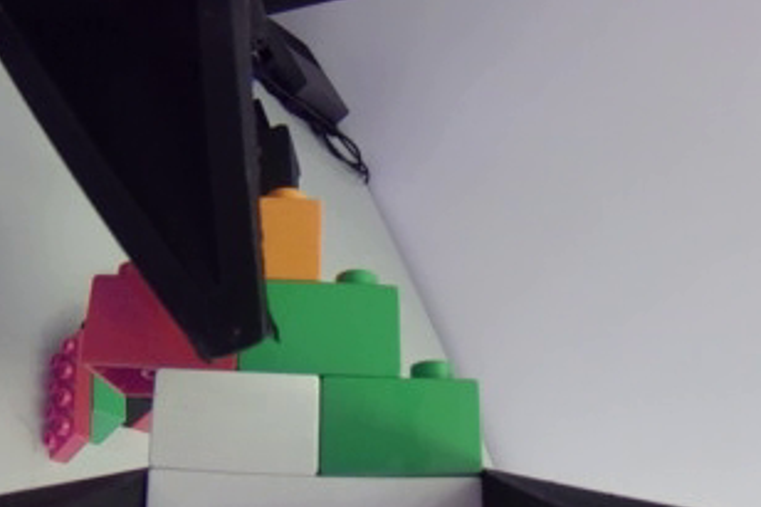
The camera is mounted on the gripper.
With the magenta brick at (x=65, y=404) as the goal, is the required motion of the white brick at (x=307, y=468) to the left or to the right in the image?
left
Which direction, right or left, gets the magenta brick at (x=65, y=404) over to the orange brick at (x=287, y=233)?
right
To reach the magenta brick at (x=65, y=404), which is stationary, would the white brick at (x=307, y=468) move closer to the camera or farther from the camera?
farther
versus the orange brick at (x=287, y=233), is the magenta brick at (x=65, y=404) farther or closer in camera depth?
farther
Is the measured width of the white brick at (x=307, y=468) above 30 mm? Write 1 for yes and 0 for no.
0
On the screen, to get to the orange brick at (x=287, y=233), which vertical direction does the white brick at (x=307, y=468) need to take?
up
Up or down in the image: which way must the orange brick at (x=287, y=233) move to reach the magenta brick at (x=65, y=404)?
down
